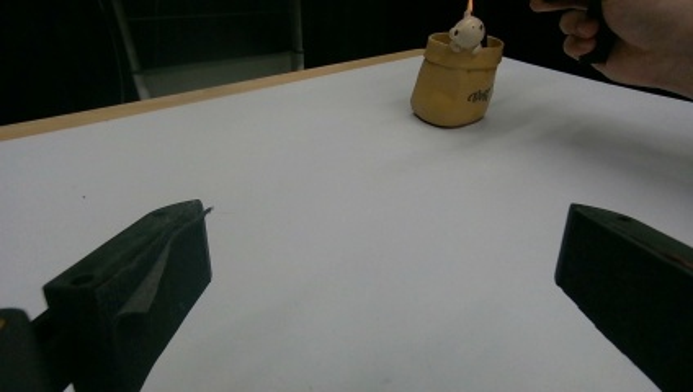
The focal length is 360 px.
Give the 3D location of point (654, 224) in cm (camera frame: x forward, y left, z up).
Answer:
(24.4, -21.5, -2.0)

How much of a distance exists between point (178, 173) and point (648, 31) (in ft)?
1.251

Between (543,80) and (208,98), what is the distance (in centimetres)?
45.9

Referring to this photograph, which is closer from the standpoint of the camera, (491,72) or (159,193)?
(159,193)

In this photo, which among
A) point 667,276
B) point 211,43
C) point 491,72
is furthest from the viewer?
point 211,43

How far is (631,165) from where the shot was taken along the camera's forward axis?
31.2cm

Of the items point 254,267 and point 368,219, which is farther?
point 368,219

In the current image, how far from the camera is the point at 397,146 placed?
0.326m

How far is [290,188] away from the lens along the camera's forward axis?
264mm

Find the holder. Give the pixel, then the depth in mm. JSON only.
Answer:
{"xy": [456, 87], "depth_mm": 334}

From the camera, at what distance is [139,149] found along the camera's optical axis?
0.305 m

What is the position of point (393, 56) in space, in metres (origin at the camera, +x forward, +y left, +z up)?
(0.648, -0.088, 0.256)

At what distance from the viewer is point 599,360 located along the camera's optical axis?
16.1cm

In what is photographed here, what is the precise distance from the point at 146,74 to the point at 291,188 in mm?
1528

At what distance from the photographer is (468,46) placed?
310 millimetres

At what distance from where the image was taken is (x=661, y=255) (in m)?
0.066

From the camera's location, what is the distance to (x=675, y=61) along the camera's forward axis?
10.99 inches

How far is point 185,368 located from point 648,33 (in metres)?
0.386
